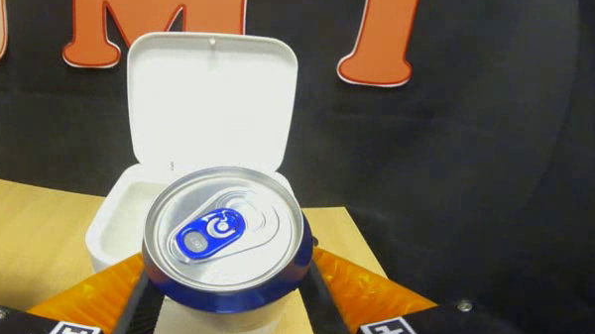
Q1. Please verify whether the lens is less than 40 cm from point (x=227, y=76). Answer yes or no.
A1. yes

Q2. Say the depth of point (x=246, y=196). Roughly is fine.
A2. about 12 cm

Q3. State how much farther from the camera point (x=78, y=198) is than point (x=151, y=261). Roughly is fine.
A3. about 54 cm

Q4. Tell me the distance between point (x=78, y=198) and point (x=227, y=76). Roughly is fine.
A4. about 59 cm

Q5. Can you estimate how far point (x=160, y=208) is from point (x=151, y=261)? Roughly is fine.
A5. about 2 cm

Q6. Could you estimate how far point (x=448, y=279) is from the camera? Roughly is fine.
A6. about 77 cm

